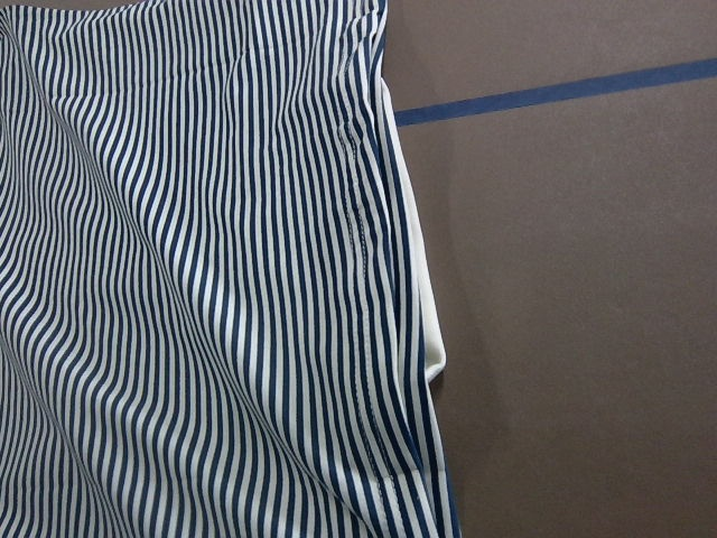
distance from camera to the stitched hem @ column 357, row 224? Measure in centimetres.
Somewhere near 26.1 centimetres.
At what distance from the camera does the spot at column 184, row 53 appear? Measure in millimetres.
It's about 356 millimetres away.
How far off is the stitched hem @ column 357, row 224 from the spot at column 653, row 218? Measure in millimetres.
Approximately 134 millimetres.
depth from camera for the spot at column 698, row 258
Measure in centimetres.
Approximately 21.6 centimetres.
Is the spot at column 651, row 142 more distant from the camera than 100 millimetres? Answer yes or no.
Yes.
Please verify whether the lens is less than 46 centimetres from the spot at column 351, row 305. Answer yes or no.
Yes.
